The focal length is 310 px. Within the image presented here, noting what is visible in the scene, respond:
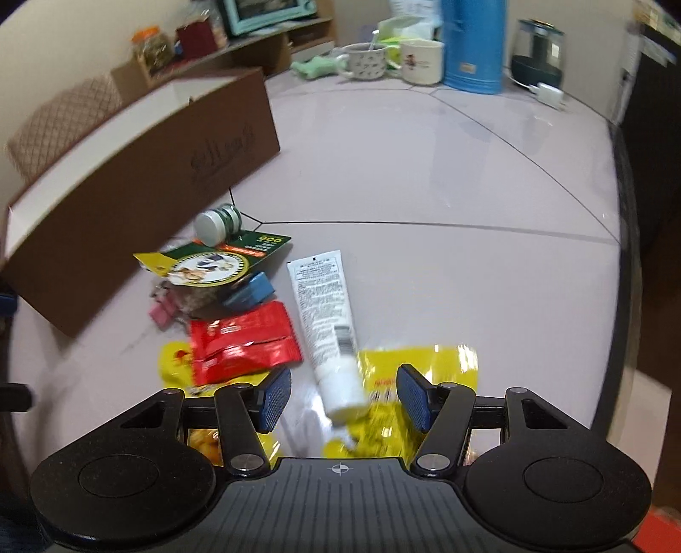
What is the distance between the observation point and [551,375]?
18.8 cm

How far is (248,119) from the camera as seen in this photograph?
304 mm

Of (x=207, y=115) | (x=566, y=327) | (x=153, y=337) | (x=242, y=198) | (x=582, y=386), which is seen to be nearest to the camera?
(x=582, y=386)

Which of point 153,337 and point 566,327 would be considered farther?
point 153,337

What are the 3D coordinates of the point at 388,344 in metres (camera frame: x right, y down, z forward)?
(0.034, 0.034, 0.217)

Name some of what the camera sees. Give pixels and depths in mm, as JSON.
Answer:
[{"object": "kettle", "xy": [538, 55], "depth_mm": 412}, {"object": "white tube", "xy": [325, 314], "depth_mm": 211}, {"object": "red sachet", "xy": [242, 345], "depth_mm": 207}, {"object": "blue flask", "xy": [473, 46], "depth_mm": 386}]

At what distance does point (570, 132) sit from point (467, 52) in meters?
0.225

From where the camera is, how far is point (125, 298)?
0.266 meters

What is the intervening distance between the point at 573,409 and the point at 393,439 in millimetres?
137

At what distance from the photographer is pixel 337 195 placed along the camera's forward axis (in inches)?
12.29

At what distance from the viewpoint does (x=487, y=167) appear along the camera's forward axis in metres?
0.322

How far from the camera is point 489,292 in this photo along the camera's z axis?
232mm

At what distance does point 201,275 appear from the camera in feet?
0.694

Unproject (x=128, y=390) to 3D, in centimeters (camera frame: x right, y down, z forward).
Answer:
(-17.4, 7.9, 21.2)

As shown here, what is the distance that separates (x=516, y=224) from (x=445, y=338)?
0.486 ft

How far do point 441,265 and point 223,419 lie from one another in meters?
0.217

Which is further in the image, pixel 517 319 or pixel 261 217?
pixel 261 217

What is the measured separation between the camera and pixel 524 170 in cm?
31.7
